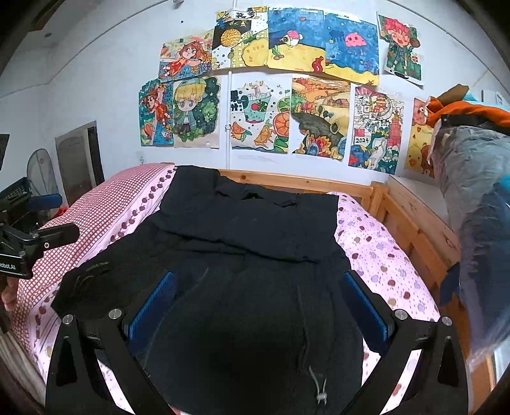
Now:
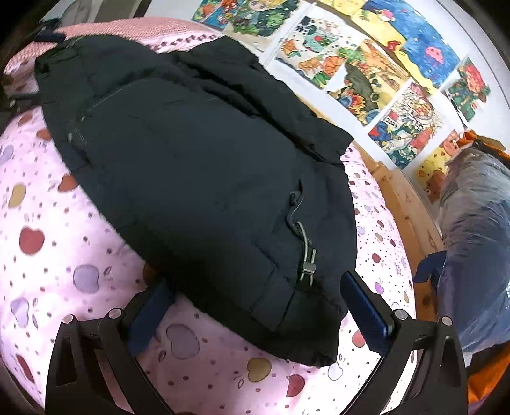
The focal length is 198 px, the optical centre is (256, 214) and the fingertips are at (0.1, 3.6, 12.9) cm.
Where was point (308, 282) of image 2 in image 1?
[323, 404]
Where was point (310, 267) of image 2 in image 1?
[322, 395]
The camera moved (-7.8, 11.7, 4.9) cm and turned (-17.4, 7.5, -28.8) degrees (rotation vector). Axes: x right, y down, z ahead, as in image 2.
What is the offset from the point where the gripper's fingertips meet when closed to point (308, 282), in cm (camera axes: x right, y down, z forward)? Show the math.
Match in image 1: (323, 404)
Lens distortion: too large to triangulate
Depth ≈ 14.2 cm
Right of the camera ≈ 4.0 cm
Down from the camera ≈ 5.2 cm
Offset = (right, down, depth) − fingertips = (4.0, 5.2, 14.2) − (0.1, 3.6, 12.9) = (3.9, 1.6, 1.3) cm
Between the fingers? maybe
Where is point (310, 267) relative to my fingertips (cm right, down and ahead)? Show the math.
Match in image 1: (322, 395)
Lens distortion: too large to triangulate
Depth ≈ 14.7 cm
Right of the camera ≈ 4.2 cm
Down from the camera ≈ 4.1 cm
Offset = (right, down, depth) − fingertips = (4.2, 4.1, 14.7) − (0.1, 3.6, 12.9) = (4.1, 0.5, 1.8) cm
Between the fingers? no
